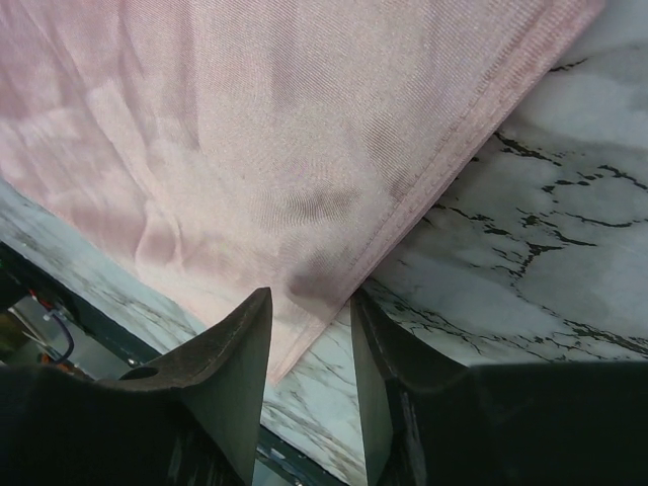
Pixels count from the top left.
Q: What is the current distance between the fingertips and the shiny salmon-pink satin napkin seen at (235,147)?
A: Around 6.0 cm to the shiny salmon-pink satin napkin seen at (235,147).
